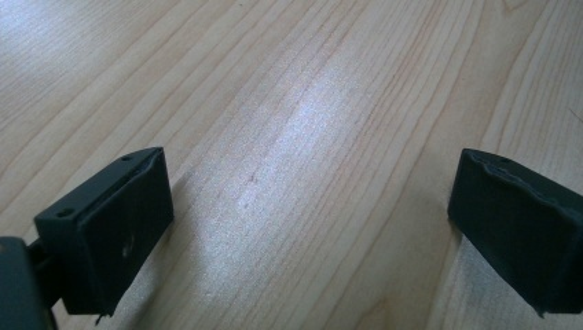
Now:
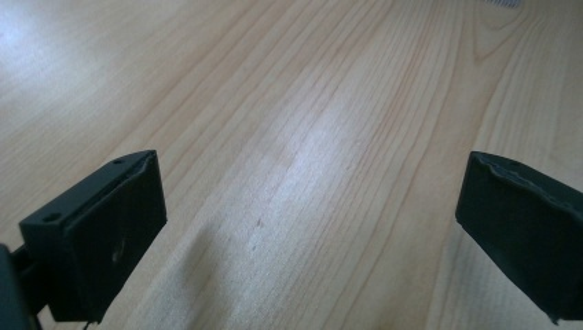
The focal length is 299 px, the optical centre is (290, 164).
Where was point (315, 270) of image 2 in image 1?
[315, 232]
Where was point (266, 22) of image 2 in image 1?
out of view
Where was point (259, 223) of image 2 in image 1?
[252, 178]
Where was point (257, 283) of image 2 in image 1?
[249, 245]
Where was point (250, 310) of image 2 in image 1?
[240, 273]
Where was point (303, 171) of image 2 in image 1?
[305, 122]
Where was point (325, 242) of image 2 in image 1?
[327, 202]
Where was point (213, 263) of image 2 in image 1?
[199, 220]
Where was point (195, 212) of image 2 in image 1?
[180, 163]
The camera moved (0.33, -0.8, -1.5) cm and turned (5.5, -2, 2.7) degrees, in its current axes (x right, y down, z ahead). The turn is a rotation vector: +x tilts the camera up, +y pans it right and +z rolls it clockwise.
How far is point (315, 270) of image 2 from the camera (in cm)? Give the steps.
In image 1: (315, 232)
Lens distortion: small
Without the rotation = (315, 232) rotated by (-5.5, 2, -2.7) degrees = (330, 262)
Shift in x = 330 - 315 = 15 px
Pixels from centre = 330 - 290 = 40 px
Depth = (focal length * move right - pixels from centre * move ahead) / shift = (299 * 0.33 - 40 * (-1.5)) / 15 = (98.67 - (-60)) / 15 = 158.67 / 15 = 10.6 cm
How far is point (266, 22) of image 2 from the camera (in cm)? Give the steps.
In image 1: out of view, so can't triangulate
Depth ~ 17.2 cm
